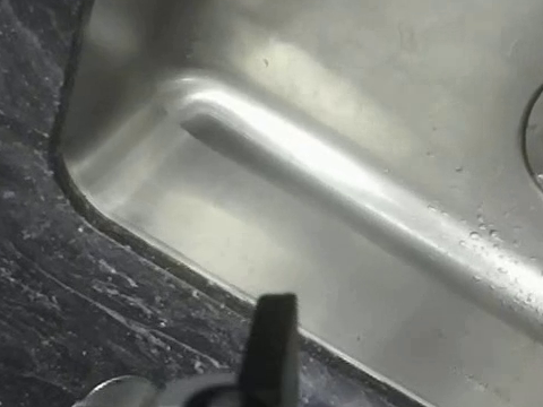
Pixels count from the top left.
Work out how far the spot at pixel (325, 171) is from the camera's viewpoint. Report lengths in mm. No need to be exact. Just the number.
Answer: 524
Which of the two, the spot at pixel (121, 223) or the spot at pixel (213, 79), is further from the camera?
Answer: spot at pixel (213, 79)
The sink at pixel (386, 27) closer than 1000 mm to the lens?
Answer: Yes.
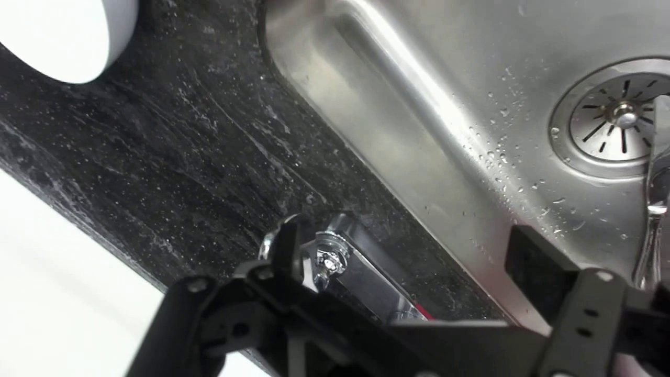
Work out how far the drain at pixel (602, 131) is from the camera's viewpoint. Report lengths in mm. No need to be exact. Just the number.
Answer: 335
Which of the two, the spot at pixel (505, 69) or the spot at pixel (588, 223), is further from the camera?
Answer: spot at pixel (588, 223)
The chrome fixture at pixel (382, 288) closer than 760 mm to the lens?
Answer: Yes.
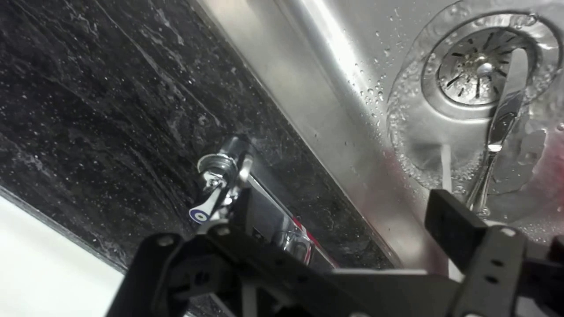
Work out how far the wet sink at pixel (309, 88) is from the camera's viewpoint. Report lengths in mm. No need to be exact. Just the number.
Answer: 287
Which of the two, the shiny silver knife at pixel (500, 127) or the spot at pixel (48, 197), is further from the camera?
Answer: shiny silver knife at pixel (500, 127)
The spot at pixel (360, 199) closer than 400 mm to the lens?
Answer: Yes.
